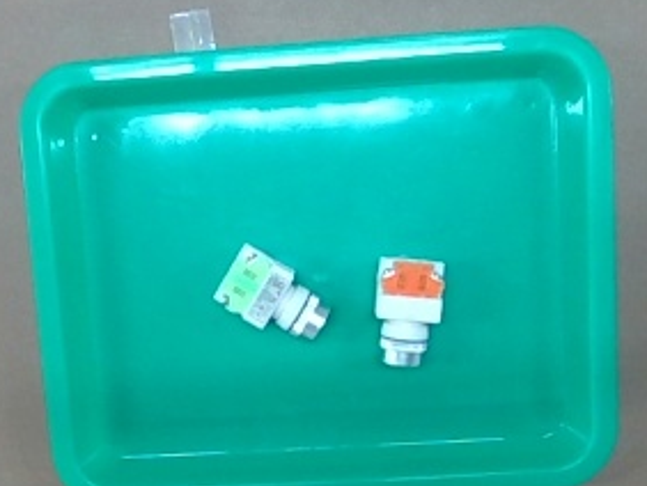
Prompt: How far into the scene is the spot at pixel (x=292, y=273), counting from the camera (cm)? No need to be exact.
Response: 51 cm

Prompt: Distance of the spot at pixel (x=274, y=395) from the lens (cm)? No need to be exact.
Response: 54 cm

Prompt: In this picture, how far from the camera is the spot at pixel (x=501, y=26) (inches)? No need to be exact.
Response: 21 in

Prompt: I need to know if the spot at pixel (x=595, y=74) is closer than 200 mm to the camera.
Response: no

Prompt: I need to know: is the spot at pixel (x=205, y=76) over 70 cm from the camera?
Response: no

